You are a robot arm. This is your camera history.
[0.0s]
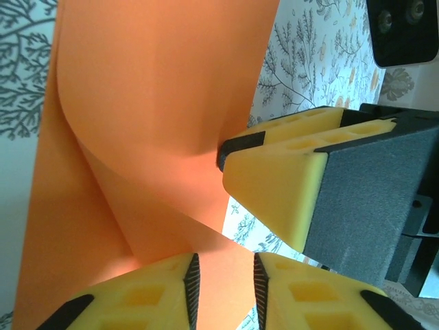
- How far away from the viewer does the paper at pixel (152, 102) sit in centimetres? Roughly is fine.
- 9 cm.
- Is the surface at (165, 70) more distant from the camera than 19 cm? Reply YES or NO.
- NO.
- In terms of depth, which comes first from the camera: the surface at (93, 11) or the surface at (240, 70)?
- The surface at (93, 11).
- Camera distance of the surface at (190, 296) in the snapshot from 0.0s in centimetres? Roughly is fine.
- 7 cm.
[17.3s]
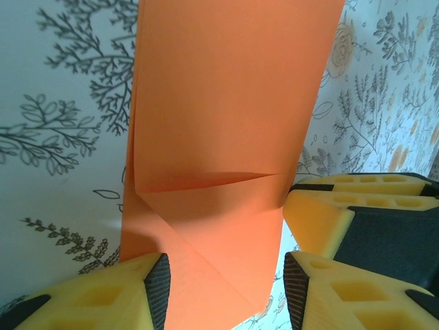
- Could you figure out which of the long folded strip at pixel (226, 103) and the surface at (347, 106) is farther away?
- The surface at (347, 106).
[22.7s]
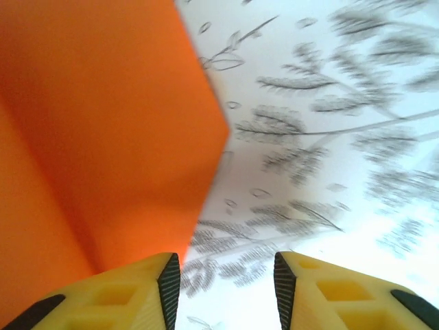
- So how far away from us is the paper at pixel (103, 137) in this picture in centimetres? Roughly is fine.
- 12 cm.
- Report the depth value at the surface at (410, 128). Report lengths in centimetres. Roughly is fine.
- 9 cm.
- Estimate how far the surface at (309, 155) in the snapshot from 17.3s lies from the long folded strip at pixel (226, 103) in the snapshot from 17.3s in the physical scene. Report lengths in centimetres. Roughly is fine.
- 7 cm.
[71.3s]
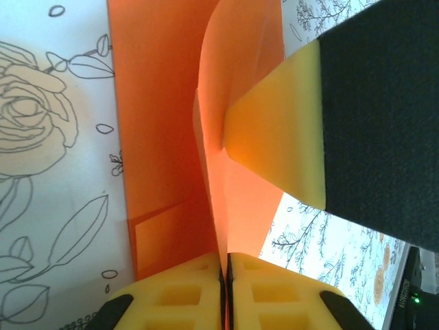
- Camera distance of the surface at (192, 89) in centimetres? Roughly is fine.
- 9 cm.
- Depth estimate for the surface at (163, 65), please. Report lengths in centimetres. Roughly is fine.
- 9 cm.
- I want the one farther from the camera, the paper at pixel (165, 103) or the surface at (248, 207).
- The surface at (248, 207).
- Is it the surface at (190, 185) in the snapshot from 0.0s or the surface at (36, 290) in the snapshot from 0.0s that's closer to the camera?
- The surface at (36, 290) in the snapshot from 0.0s.
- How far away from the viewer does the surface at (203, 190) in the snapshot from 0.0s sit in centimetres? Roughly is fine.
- 13 cm.
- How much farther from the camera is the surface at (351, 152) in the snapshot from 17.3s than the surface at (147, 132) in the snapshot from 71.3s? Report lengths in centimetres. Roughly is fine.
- 11 cm.
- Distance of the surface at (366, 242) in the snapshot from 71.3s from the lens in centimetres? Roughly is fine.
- 25 cm.
